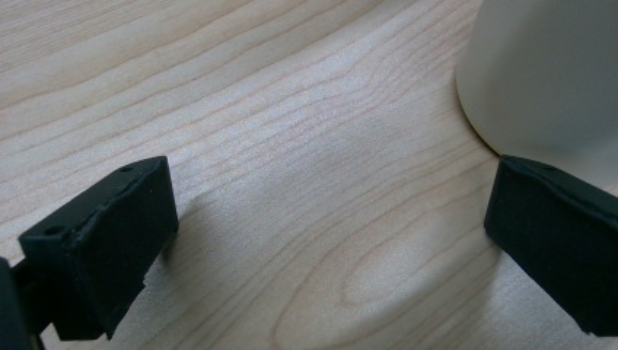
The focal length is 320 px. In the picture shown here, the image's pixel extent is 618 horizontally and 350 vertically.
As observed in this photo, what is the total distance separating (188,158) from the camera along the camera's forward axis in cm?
10.5

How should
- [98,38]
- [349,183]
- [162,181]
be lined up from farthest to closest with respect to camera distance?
[98,38], [349,183], [162,181]

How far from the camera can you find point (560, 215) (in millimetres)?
64

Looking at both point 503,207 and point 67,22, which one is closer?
point 503,207

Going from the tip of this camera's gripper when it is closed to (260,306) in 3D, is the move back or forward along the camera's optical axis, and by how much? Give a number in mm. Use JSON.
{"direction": "back", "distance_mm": 20}

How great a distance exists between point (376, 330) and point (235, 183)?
6.0 cm

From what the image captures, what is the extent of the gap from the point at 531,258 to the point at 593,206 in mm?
19

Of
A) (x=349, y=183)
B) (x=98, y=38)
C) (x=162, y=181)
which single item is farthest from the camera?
(x=98, y=38)

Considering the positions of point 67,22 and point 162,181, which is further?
point 67,22

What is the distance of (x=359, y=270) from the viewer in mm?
91

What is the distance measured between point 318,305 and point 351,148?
0.050 metres

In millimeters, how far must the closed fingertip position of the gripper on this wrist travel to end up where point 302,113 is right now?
19

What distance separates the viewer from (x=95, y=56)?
12.2 cm

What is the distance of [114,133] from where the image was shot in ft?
0.357

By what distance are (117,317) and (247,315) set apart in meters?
0.034

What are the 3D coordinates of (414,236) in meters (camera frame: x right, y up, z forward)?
(0.032, -0.018, 0.095)

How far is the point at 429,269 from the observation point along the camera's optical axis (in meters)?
0.091

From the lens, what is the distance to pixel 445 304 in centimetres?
8.8

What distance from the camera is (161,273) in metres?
0.091

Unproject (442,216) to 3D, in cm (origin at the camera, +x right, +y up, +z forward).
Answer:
(4.1, -1.3, 9.7)

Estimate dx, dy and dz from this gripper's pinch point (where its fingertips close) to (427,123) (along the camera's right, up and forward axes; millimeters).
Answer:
(37, 13, 2)

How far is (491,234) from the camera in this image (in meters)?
0.092

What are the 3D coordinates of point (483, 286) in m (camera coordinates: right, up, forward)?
(0.049, -0.032, 0.089)

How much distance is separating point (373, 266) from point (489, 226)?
36 millimetres

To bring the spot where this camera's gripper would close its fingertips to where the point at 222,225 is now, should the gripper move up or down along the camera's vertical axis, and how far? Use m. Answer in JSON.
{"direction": "down", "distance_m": 0.020}

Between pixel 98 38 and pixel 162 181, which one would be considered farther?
pixel 98 38

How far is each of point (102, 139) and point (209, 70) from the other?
44mm
